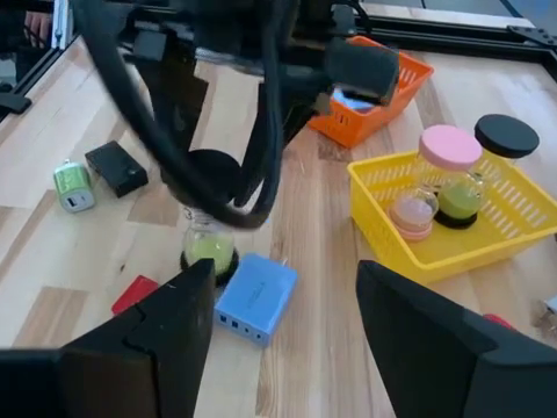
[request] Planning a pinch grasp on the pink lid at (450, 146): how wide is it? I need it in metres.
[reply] 0.044 m
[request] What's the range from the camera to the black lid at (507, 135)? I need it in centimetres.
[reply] 29.3 cm
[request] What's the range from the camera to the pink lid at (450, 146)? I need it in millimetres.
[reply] 278 mm
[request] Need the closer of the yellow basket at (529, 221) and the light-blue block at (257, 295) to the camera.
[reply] the light-blue block
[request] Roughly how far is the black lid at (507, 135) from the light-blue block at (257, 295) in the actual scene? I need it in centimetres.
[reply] 23.2 cm
